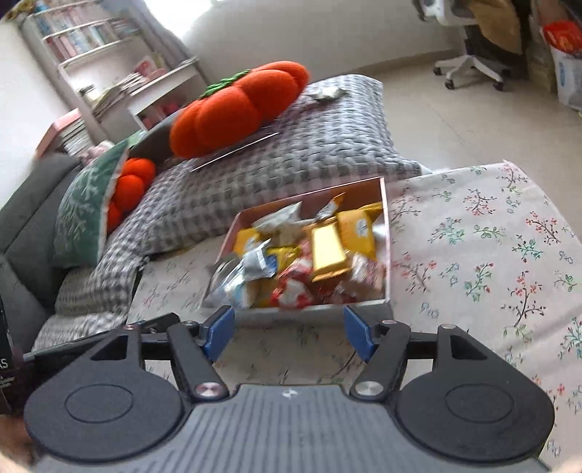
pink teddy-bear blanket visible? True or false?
false

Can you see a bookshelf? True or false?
true

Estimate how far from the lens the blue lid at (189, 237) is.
No blue lid in view, so I can't say.

